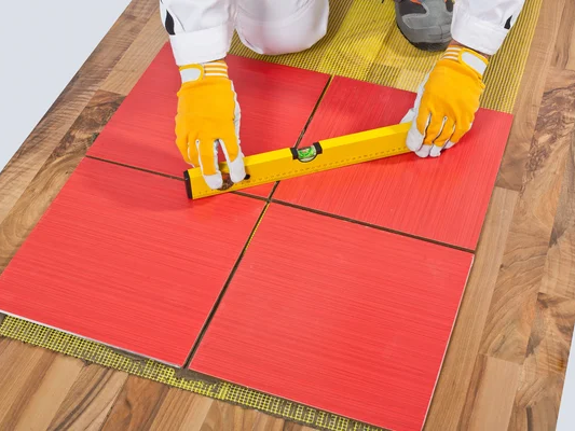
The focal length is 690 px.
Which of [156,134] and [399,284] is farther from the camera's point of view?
[156,134]

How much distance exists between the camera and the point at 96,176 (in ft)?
8.20

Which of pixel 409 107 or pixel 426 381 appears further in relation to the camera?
pixel 409 107

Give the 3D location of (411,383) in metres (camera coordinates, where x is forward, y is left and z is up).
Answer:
(2.02, -0.36, -0.49)

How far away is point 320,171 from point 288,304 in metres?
0.55

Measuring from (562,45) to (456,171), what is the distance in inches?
35.8

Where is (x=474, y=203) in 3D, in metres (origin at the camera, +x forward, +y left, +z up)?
(2.40, -0.65, 0.04)

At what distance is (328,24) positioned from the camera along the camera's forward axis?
299 cm

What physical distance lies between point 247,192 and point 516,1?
3.60 ft

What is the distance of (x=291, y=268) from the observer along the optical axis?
88.0 inches

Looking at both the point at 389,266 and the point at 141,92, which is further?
the point at 141,92

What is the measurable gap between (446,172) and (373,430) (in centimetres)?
98

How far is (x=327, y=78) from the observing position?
277cm

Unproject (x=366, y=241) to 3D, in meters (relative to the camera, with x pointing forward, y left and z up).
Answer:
(2.29, -0.26, -0.09)

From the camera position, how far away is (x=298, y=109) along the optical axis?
265cm

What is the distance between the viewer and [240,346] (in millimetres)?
2085

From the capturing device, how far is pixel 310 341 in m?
2.09

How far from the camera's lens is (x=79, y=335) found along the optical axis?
213cm

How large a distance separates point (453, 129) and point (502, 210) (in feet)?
1.10

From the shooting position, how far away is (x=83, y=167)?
253 centimetres

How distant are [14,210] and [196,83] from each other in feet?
2.68
